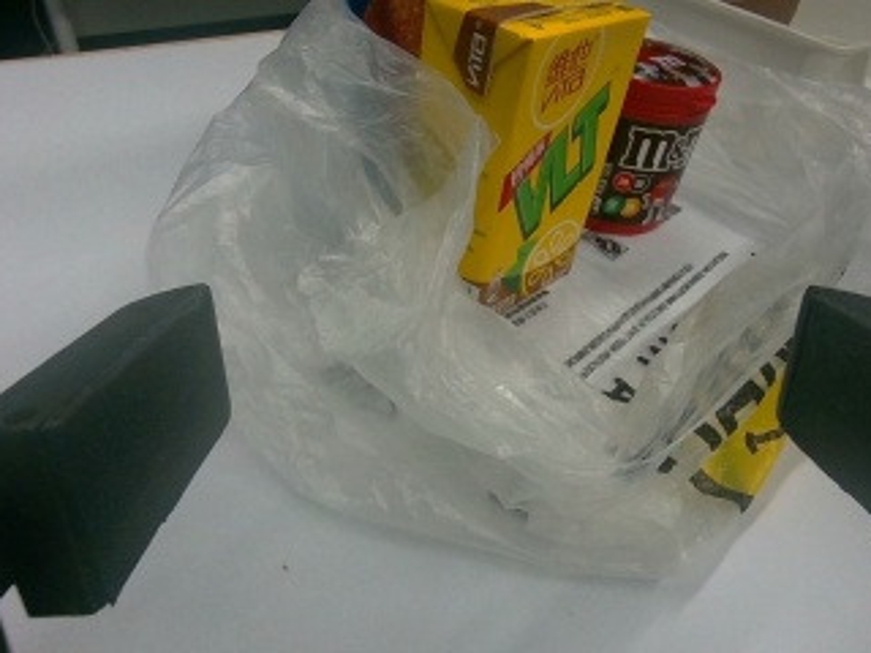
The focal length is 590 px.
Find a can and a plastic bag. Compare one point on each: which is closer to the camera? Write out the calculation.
Can: at (673, 88), depth ~ 23.9 cm
Plastic bag: at (417, 412), depth ~ 13.7 cm
Depths: 13.7 < 23.9
Answer: plastic bag
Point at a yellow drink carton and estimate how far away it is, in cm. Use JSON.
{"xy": [537, 58], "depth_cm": 16.1}
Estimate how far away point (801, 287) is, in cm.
19.1
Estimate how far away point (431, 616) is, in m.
0.148
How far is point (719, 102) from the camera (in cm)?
32.3
